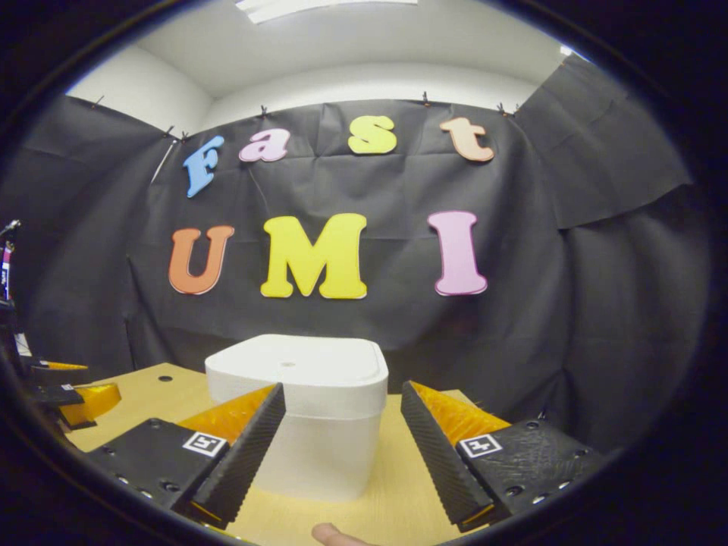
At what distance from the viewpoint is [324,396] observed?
0.642 ft

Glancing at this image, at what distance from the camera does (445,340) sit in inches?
27.70

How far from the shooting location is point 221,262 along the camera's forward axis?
77.0cm

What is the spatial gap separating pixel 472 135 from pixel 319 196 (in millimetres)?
683

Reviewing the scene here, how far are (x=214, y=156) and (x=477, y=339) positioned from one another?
4.547ft

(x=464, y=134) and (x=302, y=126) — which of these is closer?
(x=464, y=134)

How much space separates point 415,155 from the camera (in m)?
0.80

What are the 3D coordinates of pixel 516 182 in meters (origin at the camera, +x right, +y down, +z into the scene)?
(0.570, -0.381, 0.706)

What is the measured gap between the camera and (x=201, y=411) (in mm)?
442

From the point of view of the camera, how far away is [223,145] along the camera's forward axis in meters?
0.88

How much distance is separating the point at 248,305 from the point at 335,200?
19.79 inches

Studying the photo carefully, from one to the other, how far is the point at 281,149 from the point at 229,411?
1040 mm

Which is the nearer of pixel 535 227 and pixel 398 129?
pixel 535 227

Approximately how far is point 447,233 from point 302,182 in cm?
54.3

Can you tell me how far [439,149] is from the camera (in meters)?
0.78

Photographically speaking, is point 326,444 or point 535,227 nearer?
point 326,444

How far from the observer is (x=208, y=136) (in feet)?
2.92

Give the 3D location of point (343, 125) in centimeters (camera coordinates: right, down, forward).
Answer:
(-7.0, -71.1, 84.9)

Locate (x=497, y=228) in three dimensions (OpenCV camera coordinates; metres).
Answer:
(0.441, -0.168, 0.703)

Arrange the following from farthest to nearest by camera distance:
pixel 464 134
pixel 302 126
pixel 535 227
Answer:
1. pixel 302 126
2. pixel 464 134
3. pixel 535 227

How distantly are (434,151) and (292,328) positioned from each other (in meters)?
0.89

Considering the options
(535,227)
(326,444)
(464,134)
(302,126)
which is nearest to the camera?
(326,444)

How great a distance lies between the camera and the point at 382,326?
72.4 centimetres
